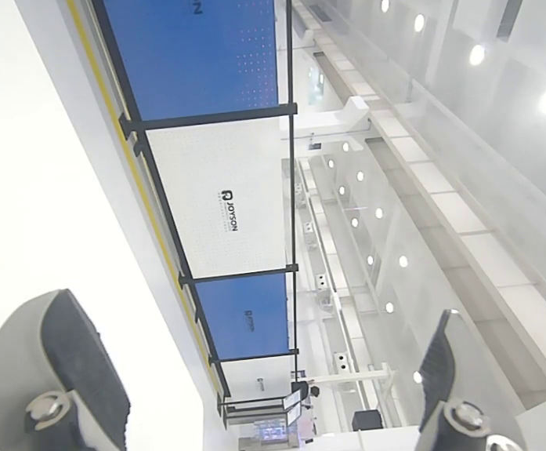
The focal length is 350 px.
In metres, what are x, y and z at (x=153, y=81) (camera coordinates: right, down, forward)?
(-0.559, -0.649, 1.716)

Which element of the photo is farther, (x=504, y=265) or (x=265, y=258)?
(x=504, y=265)

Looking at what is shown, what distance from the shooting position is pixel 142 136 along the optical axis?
73.44 inches

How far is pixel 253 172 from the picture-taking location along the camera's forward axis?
2.036 metres

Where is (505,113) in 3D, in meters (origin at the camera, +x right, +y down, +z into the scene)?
(2.467, -1.138, 4.061)

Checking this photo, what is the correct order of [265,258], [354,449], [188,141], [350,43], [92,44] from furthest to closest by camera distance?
[350,43] → [354,449] → [265,258] → [188,141] → [92,44]

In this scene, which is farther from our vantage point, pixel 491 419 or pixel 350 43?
pixel 350 43

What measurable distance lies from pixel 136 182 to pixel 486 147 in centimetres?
395.8

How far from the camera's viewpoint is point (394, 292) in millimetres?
5195

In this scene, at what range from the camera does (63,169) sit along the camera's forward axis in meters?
0.359

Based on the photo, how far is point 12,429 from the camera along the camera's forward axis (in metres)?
0.070

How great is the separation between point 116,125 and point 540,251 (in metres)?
3.948

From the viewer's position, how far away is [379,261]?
5.576 m

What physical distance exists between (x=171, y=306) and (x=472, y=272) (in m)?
3.471

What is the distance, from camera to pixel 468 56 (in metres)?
4.551

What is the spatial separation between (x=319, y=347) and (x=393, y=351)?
105.9 cm

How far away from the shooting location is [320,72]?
6.696 m

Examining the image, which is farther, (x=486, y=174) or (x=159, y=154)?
(x=486, y=174)

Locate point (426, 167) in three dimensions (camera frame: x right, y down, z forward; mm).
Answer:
(2031, -710, 4898)

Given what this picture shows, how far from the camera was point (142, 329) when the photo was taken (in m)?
0.535

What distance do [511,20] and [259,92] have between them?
364.4 cm

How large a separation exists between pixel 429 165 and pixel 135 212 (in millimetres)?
4206

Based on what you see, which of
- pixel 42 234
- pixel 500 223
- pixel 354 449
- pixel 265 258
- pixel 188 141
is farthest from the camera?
pixel 500 223
